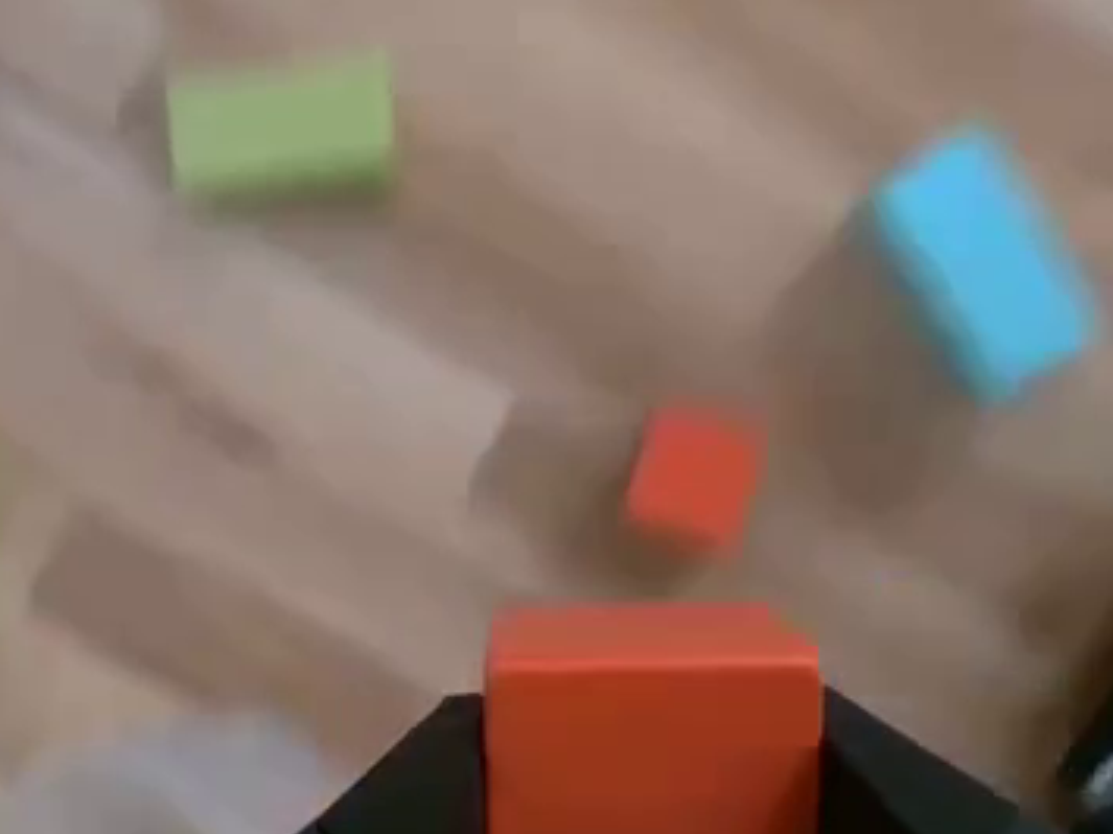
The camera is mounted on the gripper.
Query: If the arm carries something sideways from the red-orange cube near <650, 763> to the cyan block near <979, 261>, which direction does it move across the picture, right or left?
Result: right
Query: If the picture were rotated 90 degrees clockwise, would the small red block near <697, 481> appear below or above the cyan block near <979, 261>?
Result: above
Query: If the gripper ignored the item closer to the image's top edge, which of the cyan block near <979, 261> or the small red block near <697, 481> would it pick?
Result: the small red block
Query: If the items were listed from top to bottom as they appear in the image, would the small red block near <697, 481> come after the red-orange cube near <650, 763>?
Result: no
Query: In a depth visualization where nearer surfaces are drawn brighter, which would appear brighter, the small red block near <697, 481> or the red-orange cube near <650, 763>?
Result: the red-orange cube
